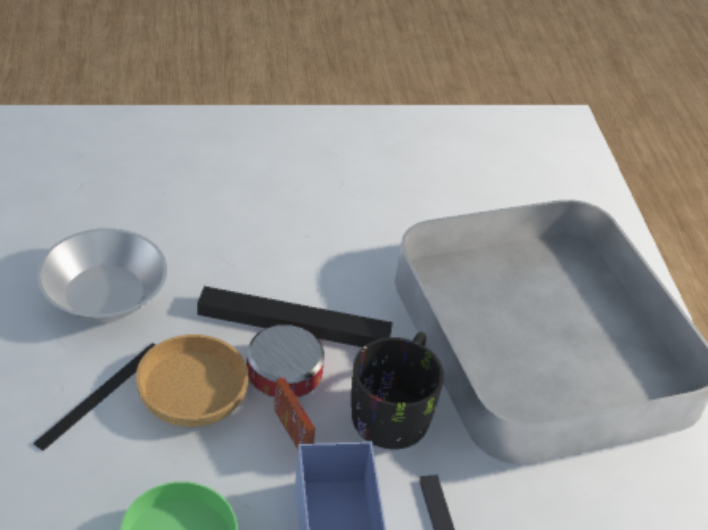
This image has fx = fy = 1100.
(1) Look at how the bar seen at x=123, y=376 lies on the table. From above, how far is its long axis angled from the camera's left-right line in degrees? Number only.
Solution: 56
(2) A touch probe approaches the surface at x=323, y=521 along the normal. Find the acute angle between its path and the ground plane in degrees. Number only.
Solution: 90
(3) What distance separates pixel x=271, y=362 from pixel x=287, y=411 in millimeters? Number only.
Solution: 67
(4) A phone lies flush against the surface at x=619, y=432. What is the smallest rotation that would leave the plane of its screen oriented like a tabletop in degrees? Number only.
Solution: 90
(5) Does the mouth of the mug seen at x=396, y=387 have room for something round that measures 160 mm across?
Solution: no
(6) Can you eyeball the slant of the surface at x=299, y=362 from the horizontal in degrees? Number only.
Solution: 0
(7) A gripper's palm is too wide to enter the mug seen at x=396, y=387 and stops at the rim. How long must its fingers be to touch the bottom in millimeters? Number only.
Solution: 73
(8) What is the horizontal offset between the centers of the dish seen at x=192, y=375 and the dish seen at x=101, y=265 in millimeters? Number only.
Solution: 182
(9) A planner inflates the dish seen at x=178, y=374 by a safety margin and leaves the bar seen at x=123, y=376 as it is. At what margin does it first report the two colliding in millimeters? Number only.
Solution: 11
